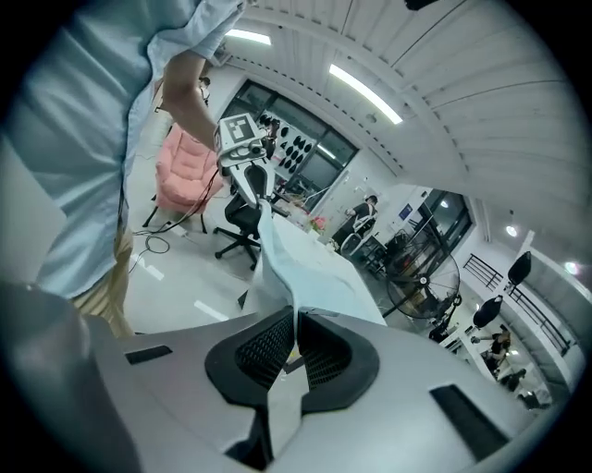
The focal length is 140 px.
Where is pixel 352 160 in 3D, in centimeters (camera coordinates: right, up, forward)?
(134.3, 190.6, 296.9)

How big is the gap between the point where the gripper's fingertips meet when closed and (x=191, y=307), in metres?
1.032

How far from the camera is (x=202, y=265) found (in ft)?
3.421

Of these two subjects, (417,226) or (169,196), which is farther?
(417,226)

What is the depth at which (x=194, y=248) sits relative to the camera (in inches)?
43.47

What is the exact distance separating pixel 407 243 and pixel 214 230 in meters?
4.987

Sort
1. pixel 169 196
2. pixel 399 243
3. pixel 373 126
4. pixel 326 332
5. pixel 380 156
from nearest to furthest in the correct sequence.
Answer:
1. pixel 326 332
2. pixel 169 196
3. pixel 373 126
4. pixel 380 156
5. pixel 399 243

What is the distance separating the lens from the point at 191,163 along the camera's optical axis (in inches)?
45.03

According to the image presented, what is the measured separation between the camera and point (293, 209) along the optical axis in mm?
3164

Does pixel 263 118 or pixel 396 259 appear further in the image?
pixel 396 259

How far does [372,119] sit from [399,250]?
11.956 feet

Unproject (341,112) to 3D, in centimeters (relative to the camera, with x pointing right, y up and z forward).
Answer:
(102.4, 291.2, 245.8)

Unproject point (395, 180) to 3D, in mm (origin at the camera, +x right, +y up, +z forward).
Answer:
(2561, 1534, 3043)

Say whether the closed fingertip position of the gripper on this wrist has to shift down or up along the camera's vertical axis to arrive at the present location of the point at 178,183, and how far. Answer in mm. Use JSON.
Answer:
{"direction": "up", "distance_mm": 550}

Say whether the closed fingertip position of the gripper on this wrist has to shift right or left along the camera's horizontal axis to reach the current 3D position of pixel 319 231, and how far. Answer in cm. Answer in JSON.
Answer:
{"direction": "right", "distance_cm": 14.1}

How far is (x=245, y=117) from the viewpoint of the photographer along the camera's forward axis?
22.1 centimetres

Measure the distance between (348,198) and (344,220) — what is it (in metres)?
0.518

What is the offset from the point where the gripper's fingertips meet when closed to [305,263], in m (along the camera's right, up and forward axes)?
(0.043, -0.048, 0.468)

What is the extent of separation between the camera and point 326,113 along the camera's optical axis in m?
2.526

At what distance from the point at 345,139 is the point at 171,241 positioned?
4.047m

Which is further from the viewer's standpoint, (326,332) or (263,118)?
(263,118)

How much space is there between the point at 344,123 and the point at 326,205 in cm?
202.2

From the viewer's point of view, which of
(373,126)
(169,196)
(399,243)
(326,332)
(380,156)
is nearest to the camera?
(326,332)

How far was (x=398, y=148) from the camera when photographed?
2.269 metres

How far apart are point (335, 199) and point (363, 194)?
0.667 meters

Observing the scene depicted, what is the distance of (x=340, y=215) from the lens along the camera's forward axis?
3.109 m

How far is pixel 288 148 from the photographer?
10.456 ft
